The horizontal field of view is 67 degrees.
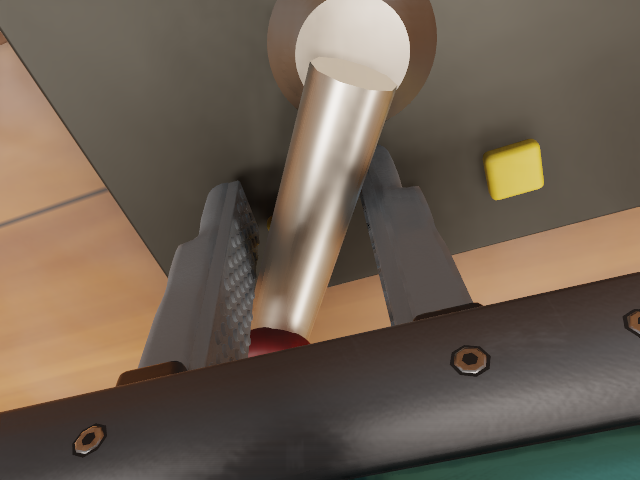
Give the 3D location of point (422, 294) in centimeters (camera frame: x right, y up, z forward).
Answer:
(1.8, -1.0, 8.7)

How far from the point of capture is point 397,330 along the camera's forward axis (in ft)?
0.215

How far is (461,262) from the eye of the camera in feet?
0.609

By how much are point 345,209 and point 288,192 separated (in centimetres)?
1.4

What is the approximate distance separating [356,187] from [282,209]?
0.019 m

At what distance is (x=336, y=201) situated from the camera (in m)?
0.114

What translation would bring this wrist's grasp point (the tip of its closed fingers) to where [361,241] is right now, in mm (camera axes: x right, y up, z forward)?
(20, -16, 15)

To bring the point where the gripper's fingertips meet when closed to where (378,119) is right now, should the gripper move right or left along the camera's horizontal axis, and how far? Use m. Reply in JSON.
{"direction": "right", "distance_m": 0.018}

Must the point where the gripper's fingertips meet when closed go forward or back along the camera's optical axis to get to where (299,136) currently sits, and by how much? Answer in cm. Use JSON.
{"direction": "back", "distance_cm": 4.3}

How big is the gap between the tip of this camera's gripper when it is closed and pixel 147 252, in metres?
0.074

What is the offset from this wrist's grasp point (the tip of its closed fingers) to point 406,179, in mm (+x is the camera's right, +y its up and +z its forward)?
(33, 4, 1)

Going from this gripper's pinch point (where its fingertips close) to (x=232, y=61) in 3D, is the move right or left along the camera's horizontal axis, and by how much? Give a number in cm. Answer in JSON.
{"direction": "left", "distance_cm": 1.9}

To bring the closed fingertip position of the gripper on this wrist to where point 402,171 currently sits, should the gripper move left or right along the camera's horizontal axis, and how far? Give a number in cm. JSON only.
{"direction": "right", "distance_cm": 3.1}

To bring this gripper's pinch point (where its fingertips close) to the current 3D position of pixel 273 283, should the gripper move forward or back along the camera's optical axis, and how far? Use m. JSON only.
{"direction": "back", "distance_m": 0.022}

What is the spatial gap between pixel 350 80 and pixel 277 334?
71 millimetres

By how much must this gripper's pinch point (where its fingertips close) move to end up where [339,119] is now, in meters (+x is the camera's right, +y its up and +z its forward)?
(0.009, 0.010, -0.050)

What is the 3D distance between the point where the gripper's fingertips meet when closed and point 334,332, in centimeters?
8.0

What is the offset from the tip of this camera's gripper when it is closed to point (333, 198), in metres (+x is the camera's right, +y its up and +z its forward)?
(0.008, -0.005, -0.039)

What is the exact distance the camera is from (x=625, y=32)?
0.127 meters

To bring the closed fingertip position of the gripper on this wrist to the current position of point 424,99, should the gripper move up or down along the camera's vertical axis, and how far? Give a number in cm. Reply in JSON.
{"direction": "up", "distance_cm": 2.5}
